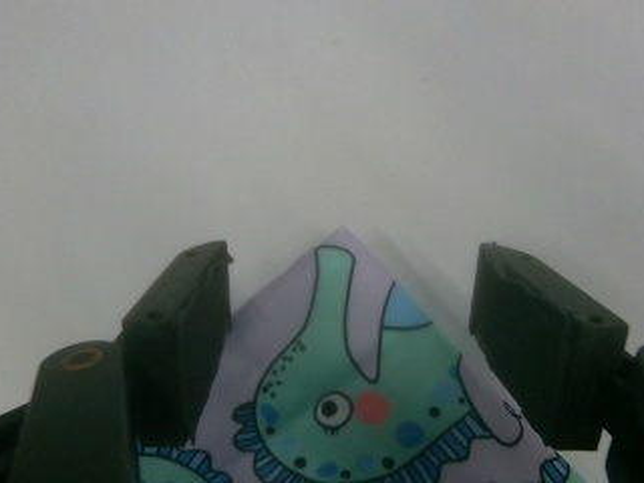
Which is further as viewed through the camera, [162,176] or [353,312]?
[162,176]

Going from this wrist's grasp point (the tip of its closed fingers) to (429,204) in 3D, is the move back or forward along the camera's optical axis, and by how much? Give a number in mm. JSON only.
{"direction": "forward", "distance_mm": 19}

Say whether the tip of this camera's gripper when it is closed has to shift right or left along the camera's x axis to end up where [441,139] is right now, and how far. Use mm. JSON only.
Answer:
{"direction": "right", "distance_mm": 31}

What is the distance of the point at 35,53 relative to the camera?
0.162 meters

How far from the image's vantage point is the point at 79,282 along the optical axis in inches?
5.44

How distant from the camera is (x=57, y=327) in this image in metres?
0.136

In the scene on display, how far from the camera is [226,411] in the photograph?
89mm

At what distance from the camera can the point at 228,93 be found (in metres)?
0.149

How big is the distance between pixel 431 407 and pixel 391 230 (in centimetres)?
5.0

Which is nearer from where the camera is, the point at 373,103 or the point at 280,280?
the point at 280,280

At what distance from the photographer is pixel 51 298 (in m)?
0.138

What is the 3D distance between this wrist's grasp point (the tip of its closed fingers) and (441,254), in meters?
0.032

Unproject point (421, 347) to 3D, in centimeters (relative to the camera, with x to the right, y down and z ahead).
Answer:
(2.4, 2.6, 10.8)

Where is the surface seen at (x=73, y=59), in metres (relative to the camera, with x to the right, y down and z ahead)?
(-0.092, -0.068, 0.159)

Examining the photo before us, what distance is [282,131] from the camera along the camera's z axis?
143mm

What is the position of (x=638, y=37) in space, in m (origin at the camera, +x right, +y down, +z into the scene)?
(0.098, -0.063, 0.137)

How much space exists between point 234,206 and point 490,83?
0.294ft

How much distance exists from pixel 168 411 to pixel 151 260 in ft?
0.256

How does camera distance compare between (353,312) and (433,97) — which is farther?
(433,97)

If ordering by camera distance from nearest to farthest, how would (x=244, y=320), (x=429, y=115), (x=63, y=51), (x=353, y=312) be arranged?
(x=244, y=320)
(x=353, y=312)
(x=429, y=115)
(x=63, y=51)

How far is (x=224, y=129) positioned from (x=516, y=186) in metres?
0.094

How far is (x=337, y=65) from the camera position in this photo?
0.482 ft

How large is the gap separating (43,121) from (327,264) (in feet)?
0.395

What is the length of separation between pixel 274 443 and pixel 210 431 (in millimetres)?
25

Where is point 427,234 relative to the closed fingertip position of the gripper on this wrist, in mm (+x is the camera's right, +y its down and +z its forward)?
(25, -9, 17)

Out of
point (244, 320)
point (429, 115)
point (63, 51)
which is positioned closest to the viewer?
point (244, 320)

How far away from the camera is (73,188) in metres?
0.147
